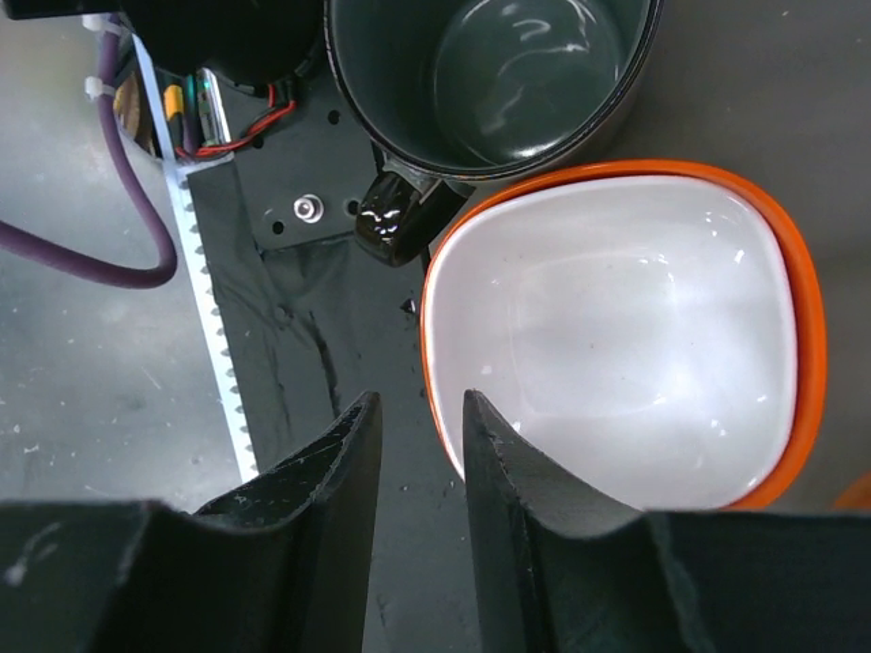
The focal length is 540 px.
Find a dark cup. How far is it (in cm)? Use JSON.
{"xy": [479, 91], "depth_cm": 21.8}
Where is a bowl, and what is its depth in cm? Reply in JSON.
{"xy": [630, 305], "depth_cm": 17.5}
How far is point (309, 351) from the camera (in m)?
0.264
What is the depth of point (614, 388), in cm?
18.1
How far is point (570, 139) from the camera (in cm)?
13.6
